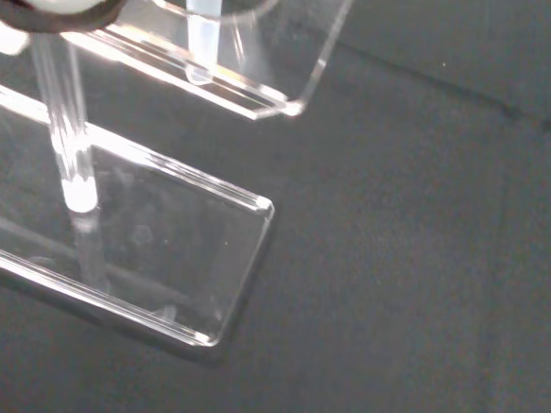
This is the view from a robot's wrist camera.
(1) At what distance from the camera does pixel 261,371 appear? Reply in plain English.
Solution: Seen from the camera, pixel 261,371 lies at a depth of 300 millimetres.
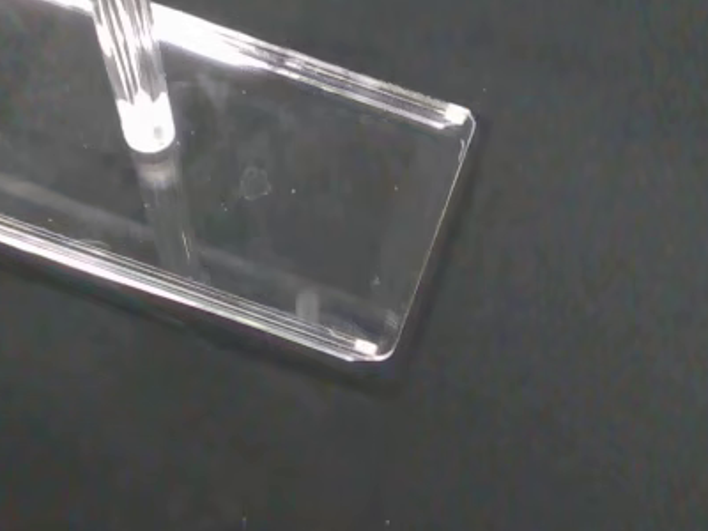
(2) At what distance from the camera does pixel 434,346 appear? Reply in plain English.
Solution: Seen from the camera, pixel 434,346 lies at a depth of 335 millimetres.
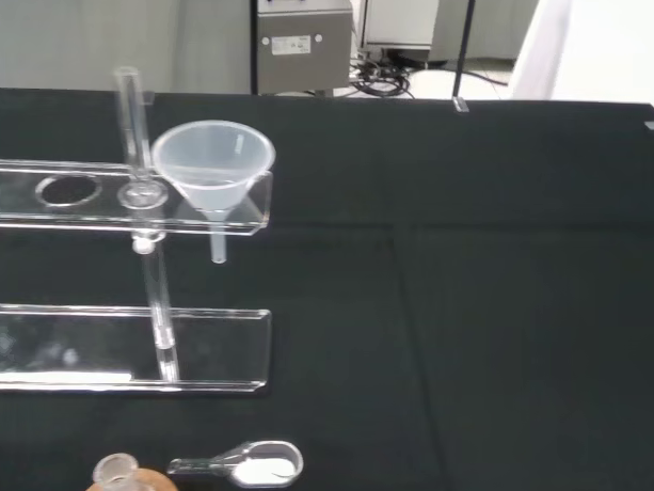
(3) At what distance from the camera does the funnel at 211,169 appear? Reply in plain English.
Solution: Seen from the camera, the funnel at 211,169 lies at a depth of 518 millimetres.
